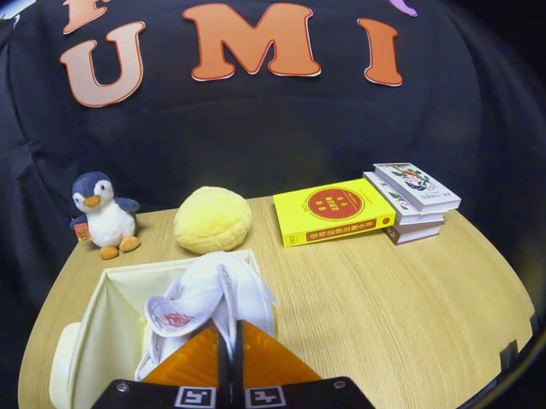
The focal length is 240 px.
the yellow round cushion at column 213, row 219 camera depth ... 44 cm
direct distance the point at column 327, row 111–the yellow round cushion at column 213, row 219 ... 49 cm
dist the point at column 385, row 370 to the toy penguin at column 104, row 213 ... 63 cm
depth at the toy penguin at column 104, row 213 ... 44 cm
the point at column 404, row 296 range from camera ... 36 cm
